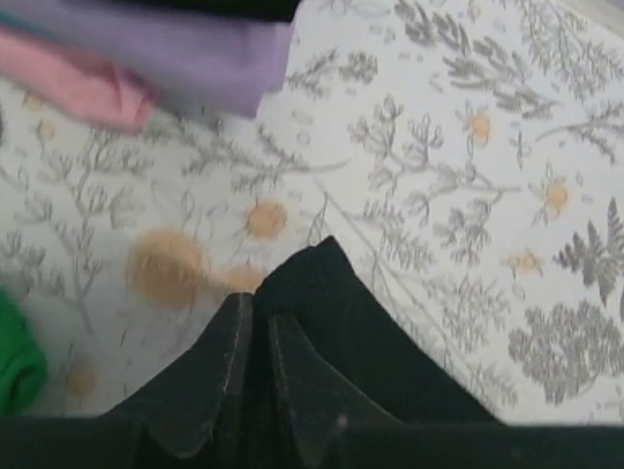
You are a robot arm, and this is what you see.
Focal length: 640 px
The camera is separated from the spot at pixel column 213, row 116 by 12.7 in.
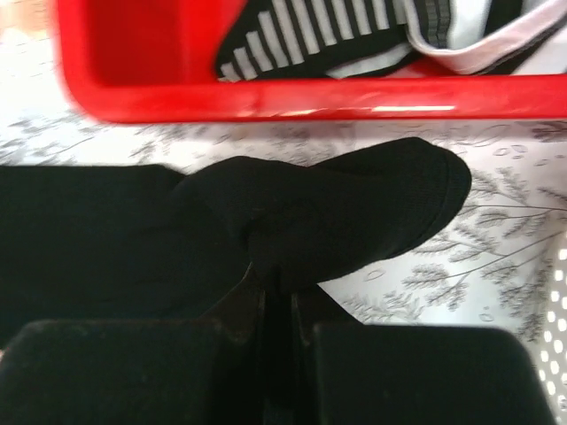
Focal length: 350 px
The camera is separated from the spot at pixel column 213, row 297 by 8.2 in.
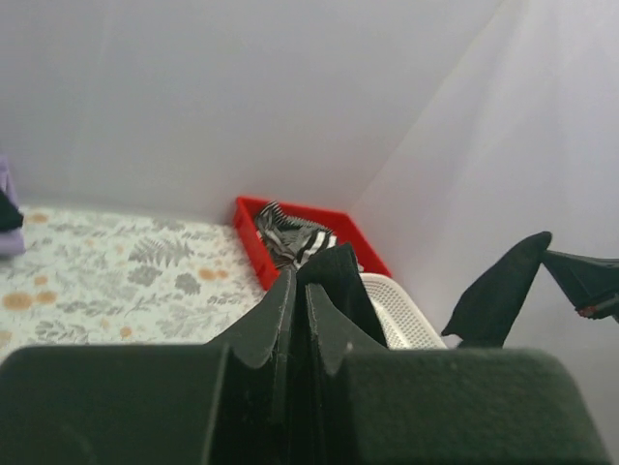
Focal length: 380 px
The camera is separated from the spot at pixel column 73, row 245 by 29.4 in.
